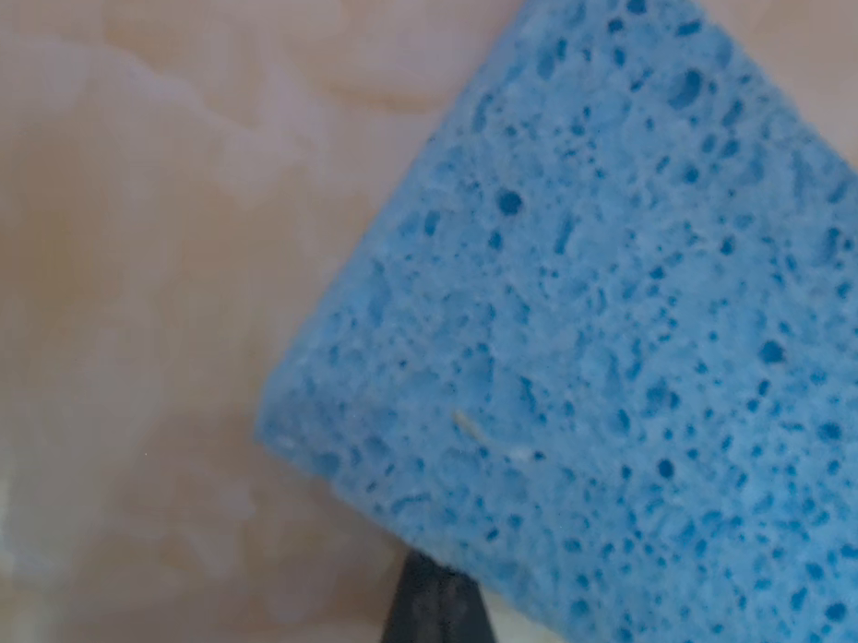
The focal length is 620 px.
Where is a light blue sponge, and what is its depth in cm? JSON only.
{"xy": [642, 368], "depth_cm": 9.0}
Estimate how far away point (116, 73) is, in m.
0.081
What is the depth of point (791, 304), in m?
0.092
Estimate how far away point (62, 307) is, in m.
0.084
